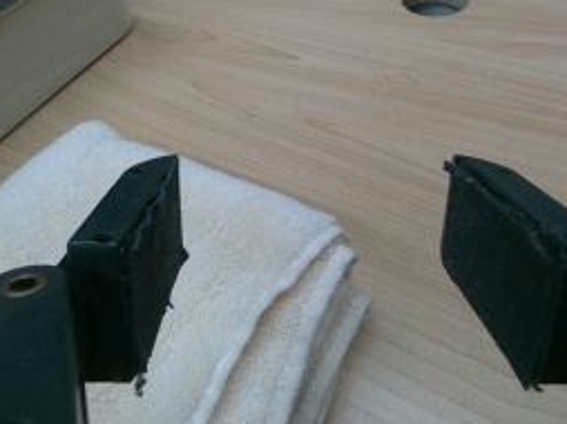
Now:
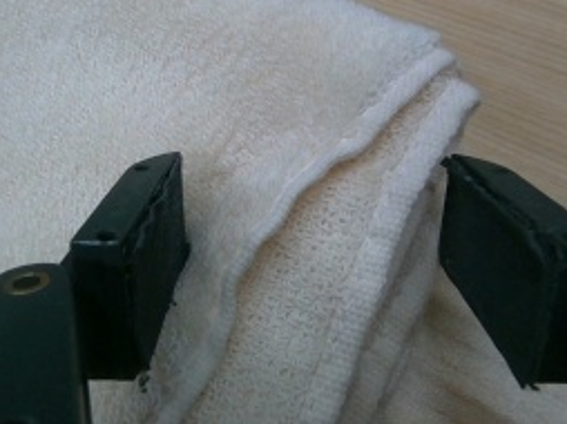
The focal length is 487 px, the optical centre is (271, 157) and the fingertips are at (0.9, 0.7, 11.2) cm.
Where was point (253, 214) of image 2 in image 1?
[235, 328]
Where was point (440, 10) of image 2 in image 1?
[353, 183]
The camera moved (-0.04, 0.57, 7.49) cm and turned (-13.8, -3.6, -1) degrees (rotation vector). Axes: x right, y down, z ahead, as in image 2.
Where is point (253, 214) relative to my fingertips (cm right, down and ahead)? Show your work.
In image 1: (235, 328)
Lens distortion: small, but there's too little parallax to triangulate reliably
Depth ≈ 9.2 cm
Right of the camera = (x - centre x) × depth / focal length = (253 - 271) × 9.2 / 487 = -0.3 cm
Down from the camera = (y - centre y) × depth / focal length = (214 - 157) × 9.2 / 487 = 1.1 cm
From the fingertips = (right, down, depth) - fingertips = (-0.3, 1.1, 9.2) - (0.9, 0.7, 11.2) = (-1.2, 0.4, -2.0) cm
If I closed now, would that point be between the fingertips? yes
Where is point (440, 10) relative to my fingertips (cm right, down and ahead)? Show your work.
In image 1: (353, 183)
Lens distortion: small
Without the rotation = (353, 183) rotated by (13.8, 3.6, 1) degrees = (387, 66)
Parallax in y = 66 - 10 = 56 px
Pixels from centre = 66 - 157 = -91 px
Depth = (focal length × move down - pixels from centre × move ahead) / parallax = (487 × 0.57 - (-91) × 7.49) / 56 = (277.59 - (-681.59)) / 56 = 959.18 / 56 = 17.1 cm
Right of the camera = (x - centre x) × depth / focal length = (440 - 271) × 17.1 / 487 = 5.9 cm
Down from the camera = (y - centre y) × depth / focal length = (10 - 157) × 17.1 / 487 = -5.2 cm
From the fingertips = (right, down, depth) - fingertips = (5.9, -5.2, 17.1) - (0.9, 0.7, 11.2) = (5.0, -5.9, 5.9) cm
If I closed now, would that point be between the fingertips? no
